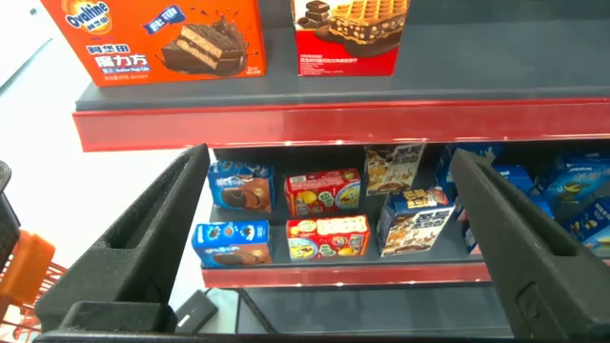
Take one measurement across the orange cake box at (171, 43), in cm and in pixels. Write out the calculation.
Real size ≈ 17.2 cm
Edge pixels: (70, 43), (262, 43)
Apparent size = 262 − 70 = 192 px
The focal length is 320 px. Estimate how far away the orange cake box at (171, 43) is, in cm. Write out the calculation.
Depth = focal length × real size ÷ apparent size = 320 × 17.2 ÷ 192 = 28.7 cm
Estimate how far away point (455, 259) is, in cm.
59.9
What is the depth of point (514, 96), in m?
0.301
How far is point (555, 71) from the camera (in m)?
0.323
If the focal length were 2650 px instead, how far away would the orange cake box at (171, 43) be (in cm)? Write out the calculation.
Depth = focal length × real size ÷ apparent size = 2650 × 17.2 ÷ 192 = 237.4 cm
